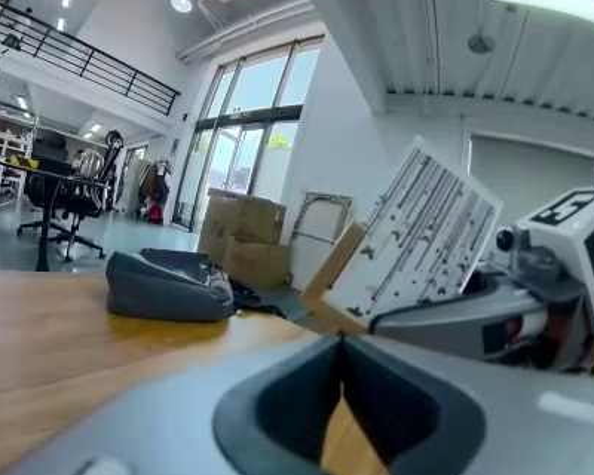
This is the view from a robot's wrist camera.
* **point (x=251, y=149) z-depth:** 392 centimetres
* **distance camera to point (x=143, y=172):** 480 centimetres
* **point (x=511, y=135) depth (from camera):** 164 centimetres
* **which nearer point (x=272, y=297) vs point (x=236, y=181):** Point (x=272, y=297)
